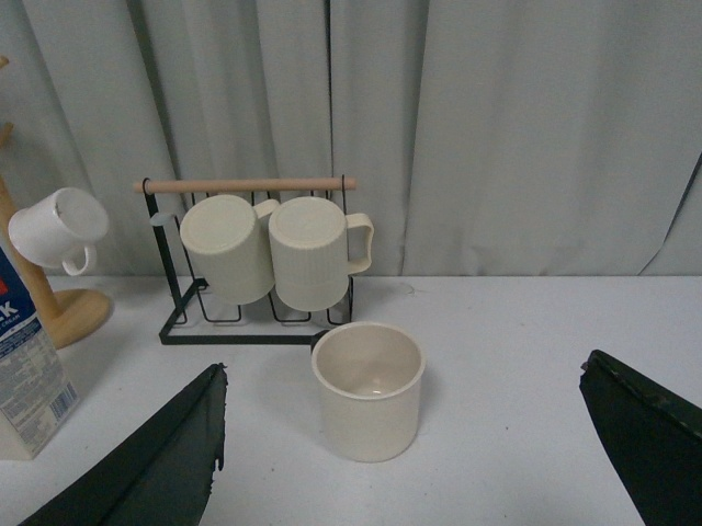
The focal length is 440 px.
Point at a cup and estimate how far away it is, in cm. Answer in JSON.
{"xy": [369, 364], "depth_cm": 42.3}
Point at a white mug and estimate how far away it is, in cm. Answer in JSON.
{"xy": [308, 227], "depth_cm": 41.7}
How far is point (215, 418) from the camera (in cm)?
9.2
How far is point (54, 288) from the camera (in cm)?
63.0
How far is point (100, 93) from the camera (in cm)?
48.1
